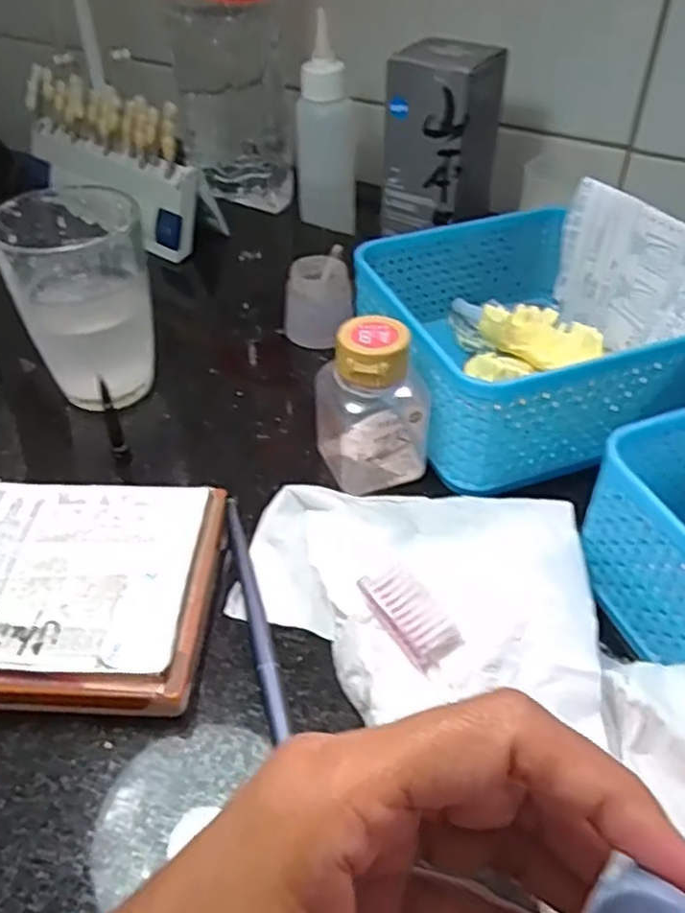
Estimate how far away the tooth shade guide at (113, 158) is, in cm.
50.8
